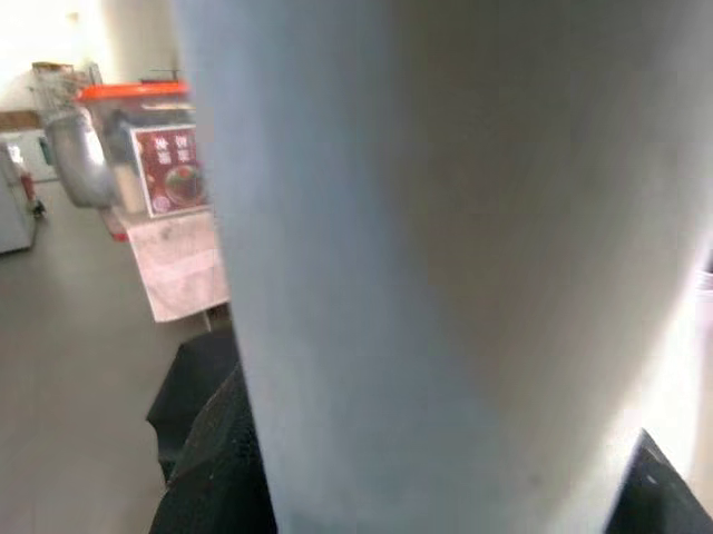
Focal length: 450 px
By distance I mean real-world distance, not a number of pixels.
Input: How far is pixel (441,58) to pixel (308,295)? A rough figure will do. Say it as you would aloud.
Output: Four centimetres.
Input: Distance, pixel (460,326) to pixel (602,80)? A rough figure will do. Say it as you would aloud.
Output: Four centimetres.
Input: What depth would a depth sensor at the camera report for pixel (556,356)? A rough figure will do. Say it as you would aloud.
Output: Seven centimetres.
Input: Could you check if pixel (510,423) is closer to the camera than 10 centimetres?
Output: Yes.
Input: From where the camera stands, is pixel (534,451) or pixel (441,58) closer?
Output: Pixel (441,58).
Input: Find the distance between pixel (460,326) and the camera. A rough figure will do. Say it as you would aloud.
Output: Seven centimetres.
